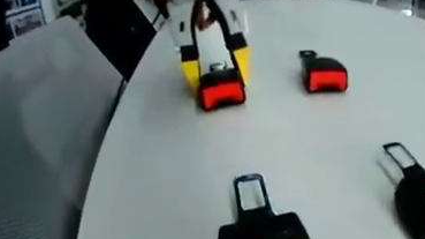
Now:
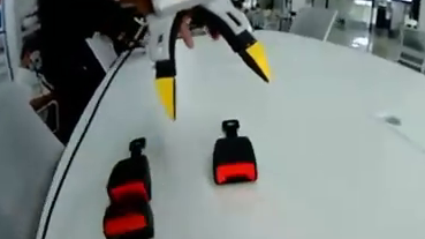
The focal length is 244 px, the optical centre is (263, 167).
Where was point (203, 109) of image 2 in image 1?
[271, 46]
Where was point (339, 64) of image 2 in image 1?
[393, 22]
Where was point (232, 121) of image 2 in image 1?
[308, 51]
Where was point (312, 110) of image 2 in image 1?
[379, 50]
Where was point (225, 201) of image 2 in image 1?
[317, 106]
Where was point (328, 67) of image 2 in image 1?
[384, 23]
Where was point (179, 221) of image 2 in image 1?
[274, 119]
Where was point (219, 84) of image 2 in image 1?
[283, 29]
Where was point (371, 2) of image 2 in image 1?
out of view
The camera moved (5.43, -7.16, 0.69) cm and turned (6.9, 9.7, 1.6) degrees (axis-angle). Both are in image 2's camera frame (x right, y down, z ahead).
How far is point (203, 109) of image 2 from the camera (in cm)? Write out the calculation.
In image 1: (271, 46)
Lens distortion: too large to triangulate
Estimated depth ≈ 44.7 cm
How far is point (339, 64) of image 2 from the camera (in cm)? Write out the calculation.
In image 1: (393, 22)
Lens distortion: too large to triangulate
Estimated depth ≈ 76.2 cm
